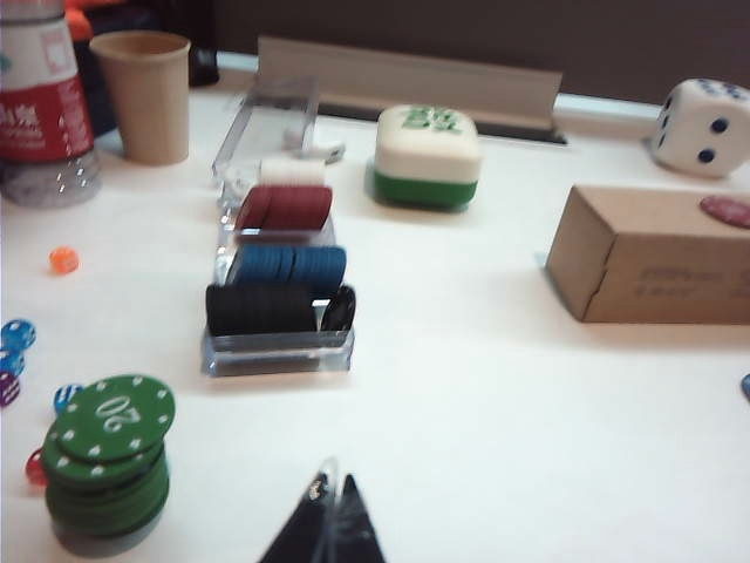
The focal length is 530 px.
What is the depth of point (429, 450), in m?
0.253
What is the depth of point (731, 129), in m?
0.534
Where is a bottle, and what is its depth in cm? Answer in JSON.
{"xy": [41, 106], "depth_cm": 34.5}
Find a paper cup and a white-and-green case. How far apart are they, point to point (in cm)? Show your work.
Paper cup: pixel (142, 95), depth ~ 41.7 cm
White-and-green case: pixel (428, 156), depth ~ 41.2 cm
Offset in the image plane ~ 22.8 cm
Depth offset = 41.7 - 41.2 = 0.5 cm
Straight-line distance = sqrt(offset in the image plane**2 + depth offset**2) = sqrt(22.8**2 + 0.5**2) = 22.8 cm
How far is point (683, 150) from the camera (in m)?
0.559
